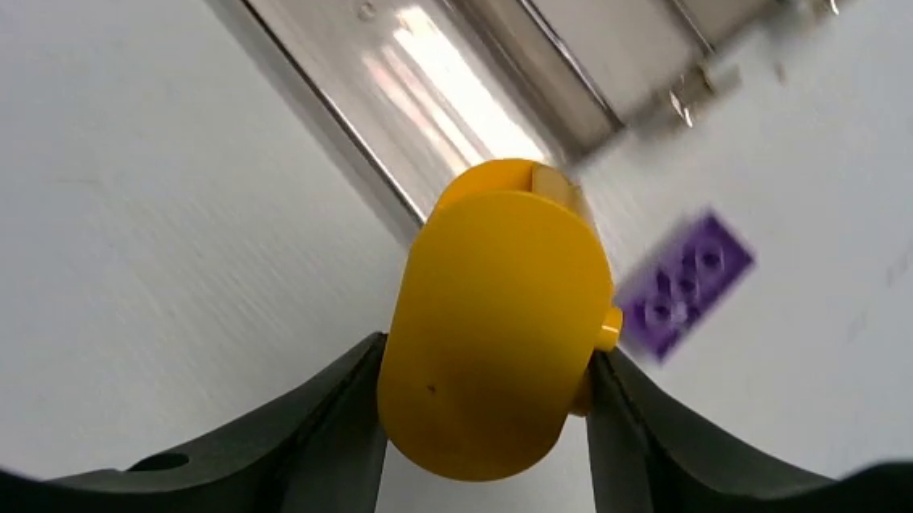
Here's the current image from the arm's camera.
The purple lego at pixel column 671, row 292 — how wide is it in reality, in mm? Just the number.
32
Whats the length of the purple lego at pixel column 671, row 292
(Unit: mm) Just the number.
64
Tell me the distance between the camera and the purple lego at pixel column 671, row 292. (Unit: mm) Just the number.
273
